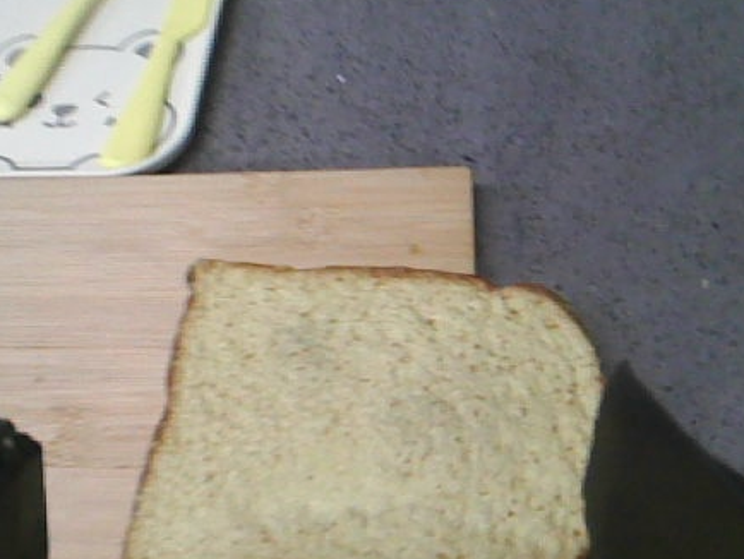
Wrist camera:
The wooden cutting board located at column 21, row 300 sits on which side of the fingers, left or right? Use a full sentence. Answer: With respect to the fingers, the wooden cutting board located at column 21, row 300 is located on the left.
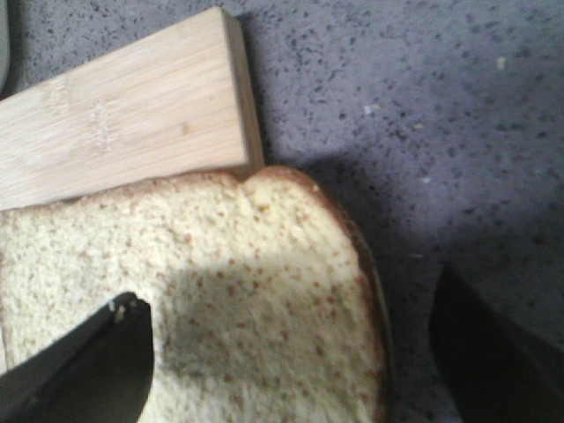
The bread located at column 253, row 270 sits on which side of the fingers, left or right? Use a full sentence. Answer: With respect to the fingers, the bread located at column 253, row 270 is located on the left.
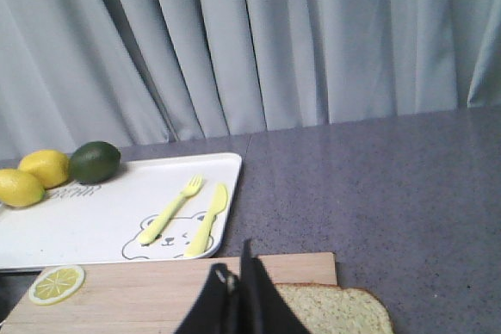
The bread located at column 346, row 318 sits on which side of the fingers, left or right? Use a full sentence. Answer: With respect to the fingers, the bread located at column 346, row 318 is located on the right.
